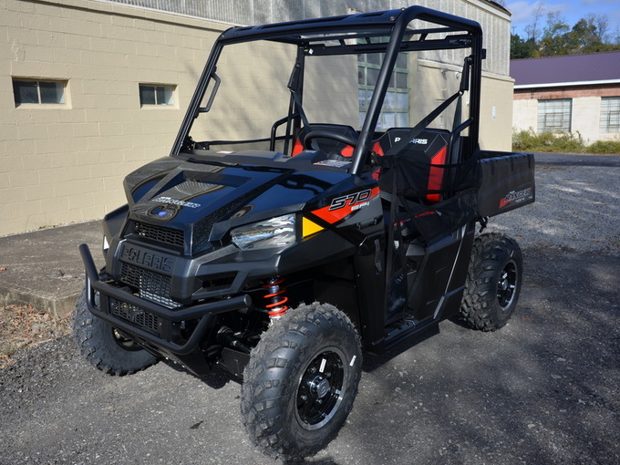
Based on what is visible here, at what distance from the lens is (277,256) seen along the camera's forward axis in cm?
275

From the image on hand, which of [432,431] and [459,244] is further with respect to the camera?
[459,244]

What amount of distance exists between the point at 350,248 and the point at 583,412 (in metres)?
1.62

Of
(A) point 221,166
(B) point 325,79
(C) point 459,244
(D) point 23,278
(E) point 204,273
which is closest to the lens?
(E) point 204,273

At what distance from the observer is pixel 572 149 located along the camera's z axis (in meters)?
28.5

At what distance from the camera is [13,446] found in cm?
314

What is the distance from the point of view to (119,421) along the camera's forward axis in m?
3.36

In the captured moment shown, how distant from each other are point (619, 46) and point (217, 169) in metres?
63.4

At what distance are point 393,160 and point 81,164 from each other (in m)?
6.27

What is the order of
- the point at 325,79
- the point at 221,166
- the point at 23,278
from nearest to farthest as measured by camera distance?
the point at 221,166 < the point at 23,278 < the point at 325,79

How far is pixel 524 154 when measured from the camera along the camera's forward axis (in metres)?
4.98

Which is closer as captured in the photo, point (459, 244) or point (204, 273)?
point (204, 273)

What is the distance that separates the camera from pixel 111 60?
8.68m

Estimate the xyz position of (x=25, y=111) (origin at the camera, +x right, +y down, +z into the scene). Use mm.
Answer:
(-3592, -1528, 7685)

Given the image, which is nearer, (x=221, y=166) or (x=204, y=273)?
(x=204, y=273)

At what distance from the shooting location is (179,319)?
2.70 m

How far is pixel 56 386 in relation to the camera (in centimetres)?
383

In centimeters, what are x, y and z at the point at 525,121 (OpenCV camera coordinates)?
(1128, -579, 3190)

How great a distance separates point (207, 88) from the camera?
408cm

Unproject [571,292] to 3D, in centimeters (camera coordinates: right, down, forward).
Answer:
(238, 54, 555)

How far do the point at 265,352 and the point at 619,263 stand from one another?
5158 mm

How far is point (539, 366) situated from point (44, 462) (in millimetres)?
2985

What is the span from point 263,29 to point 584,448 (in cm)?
292
